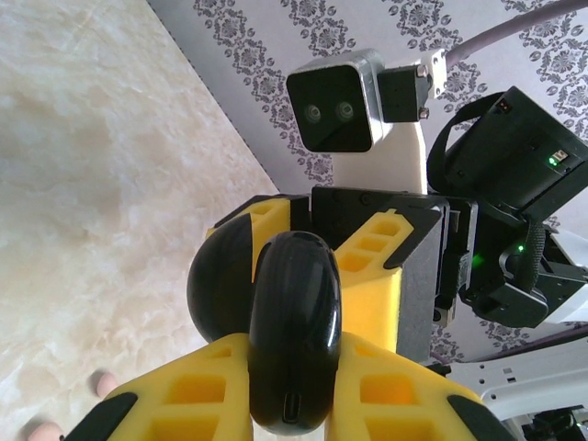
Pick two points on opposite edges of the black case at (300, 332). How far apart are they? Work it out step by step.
Real size: about 1.9 cm
Edges: (250, 328), (340, 336)
Size in the image = sqrt((340 - 250)^2 + (336 - 328)^2) = 90 px
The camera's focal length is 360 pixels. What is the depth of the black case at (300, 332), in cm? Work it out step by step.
Distance from the camera = focal length * real size / size in the image = 360 * 1.9 / 90 = 7.6 cm
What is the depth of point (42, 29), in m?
0.374
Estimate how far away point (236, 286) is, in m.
0.132
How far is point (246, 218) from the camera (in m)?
0.156
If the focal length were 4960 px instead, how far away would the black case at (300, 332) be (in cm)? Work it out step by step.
Distance from the camera = focal length * real size / size in the image = 4960 * 1.9 / 90 = 104.7 cm
